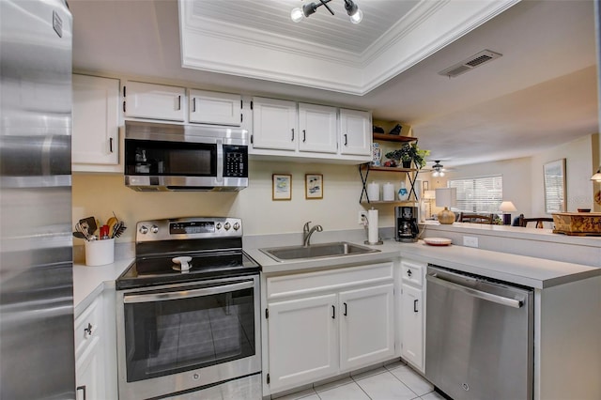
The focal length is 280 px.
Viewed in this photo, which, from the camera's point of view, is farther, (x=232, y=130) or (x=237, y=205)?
(x=237, y=205)

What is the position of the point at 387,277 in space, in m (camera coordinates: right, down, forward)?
(0.67, 0.60, 2.13)

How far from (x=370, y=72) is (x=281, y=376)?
2215mm

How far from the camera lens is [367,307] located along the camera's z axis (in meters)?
2.05

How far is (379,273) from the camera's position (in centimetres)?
211

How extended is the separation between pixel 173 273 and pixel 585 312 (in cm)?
225

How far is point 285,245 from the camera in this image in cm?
240

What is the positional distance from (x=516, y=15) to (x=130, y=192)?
2.50 meters

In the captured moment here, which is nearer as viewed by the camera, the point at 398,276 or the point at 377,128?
the point at 398,276

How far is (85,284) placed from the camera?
1361mm

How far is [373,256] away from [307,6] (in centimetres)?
162

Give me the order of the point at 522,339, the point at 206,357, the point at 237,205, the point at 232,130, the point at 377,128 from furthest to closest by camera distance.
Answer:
the point at 377,128 → the point at 237,205 → the point at 232,130 → the point at 206,357 → the point at 522,339

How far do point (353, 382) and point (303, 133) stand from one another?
1901 millimetres

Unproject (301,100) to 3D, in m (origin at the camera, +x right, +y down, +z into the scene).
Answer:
(0.01, -0.80, 2.23)

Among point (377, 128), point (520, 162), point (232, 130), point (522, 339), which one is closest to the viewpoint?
point (522, 339)

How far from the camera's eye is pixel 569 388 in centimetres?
144

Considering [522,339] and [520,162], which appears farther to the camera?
[520,162]

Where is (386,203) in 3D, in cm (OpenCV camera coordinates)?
(89, 3, 288)

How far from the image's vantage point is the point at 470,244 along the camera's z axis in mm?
2283

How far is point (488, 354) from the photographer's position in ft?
4.99

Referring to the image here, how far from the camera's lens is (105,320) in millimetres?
1446

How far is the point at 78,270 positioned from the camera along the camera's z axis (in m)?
1.64

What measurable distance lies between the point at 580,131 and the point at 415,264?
16.1 ft
